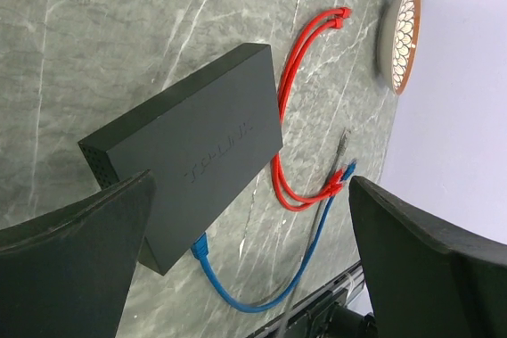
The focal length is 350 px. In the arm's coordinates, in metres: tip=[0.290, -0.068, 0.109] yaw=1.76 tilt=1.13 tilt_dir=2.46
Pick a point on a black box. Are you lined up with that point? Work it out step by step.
Black box: at (206, 135)
Where the gripper would land, going straight down: (136, 153)
Gap right in the image ≈ 0.056 m
Gap up in the image ≈ -0.002 m
Image right, in the arm's axes = (cos(yaw), sin(yaw)) = (cos(1.76), sin(1.76)) = (-0.188, 0.982)
Image up, in the arm's axes = (-sin(yaw), cos(yaw)) = (-0.982, -0.188)
Move = gap right × image right + gap up × image up = 0.056 × (-0.188, 0.982) + (-0.002) × (-0.982, -0.188) = (-0.009, 0.055) m
Goal = tip + move = (0.290, -0.068) + (-0.009, 0.055) = (0.281, -0.013) m
Distance to move = √((-0.009)² + 0.055²) = 0.056 m
Lined up (within 0.02 m)? 0.056 ≥ 0.02, so no
